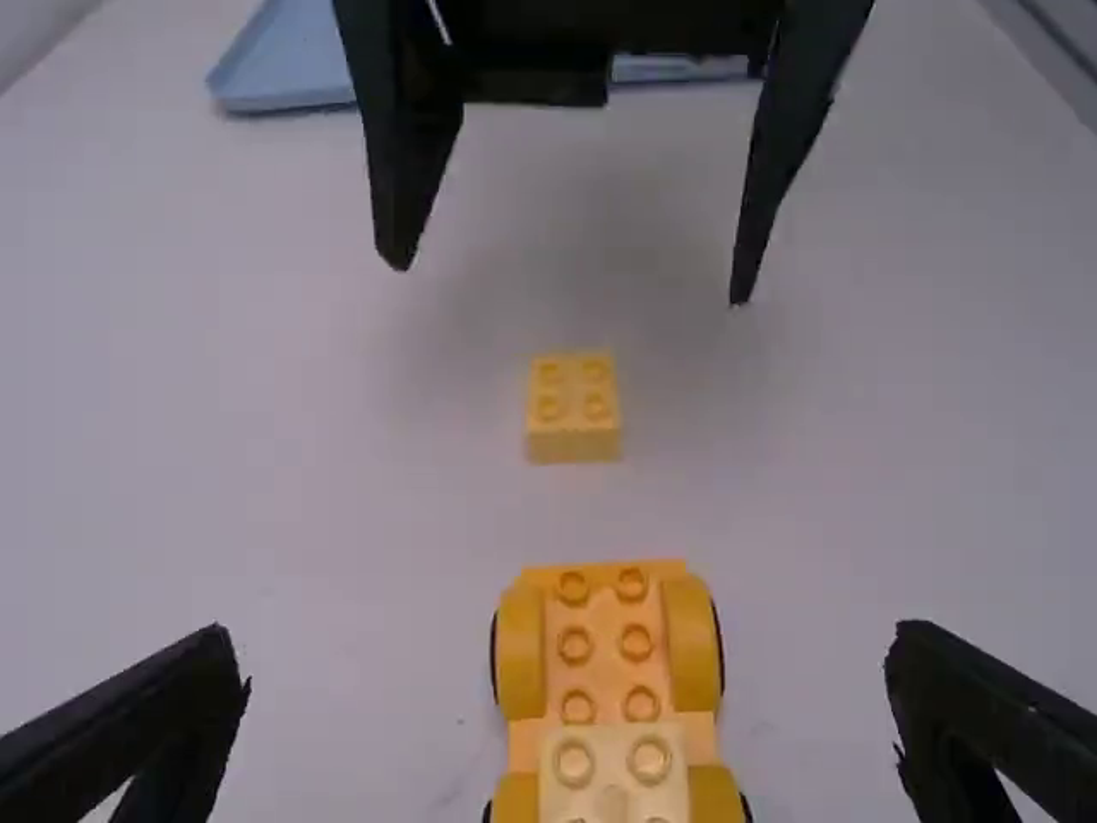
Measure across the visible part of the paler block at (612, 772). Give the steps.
True size: about 3.2 cm
Edge pixels: (539, 772), (686, 772)
Size in the image = 686 - 539 = 147 px
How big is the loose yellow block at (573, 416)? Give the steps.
True size: about 4.0 cm
Edge pixels: (573, 352), (573, 462)
Size in the image = 462 - 352 = 110 px
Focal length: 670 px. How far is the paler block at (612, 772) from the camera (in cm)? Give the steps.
Distance = focal length * true size / size in the image = 670 * 3.2 / 147 = 14.6 cm
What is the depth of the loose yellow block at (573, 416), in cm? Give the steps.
Distance = focal length * true size / size in the image = 670 * 4.0 / 110 = 24.4 cm
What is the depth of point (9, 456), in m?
0.261
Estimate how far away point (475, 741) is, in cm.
18.3
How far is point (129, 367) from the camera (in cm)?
28.7
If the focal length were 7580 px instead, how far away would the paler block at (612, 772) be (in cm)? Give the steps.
Distance = focal length * true size / size in the image = 7580 * 3.2 / 147 = 165.0 cm
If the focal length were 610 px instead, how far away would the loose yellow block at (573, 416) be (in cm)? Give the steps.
Distance = focal length * true size / size in the image = 610 * 4.0 / 110 = 22.2 cm
